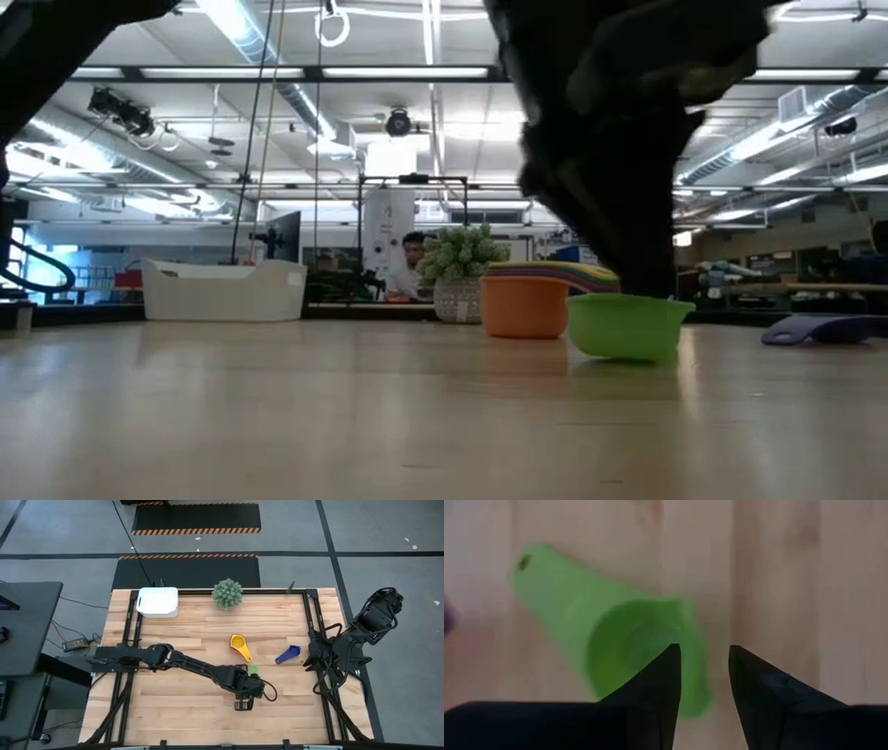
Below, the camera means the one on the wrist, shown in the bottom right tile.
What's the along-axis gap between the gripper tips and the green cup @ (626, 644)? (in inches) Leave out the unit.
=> 1.2
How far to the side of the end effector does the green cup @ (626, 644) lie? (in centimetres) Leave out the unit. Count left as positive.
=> 4.6
